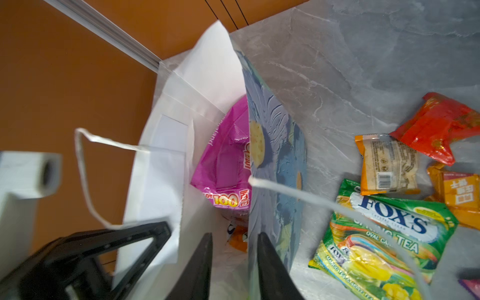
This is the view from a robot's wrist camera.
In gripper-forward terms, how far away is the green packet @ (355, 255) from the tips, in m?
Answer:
0.089
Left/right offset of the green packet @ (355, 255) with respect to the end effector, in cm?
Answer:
right: 18.0
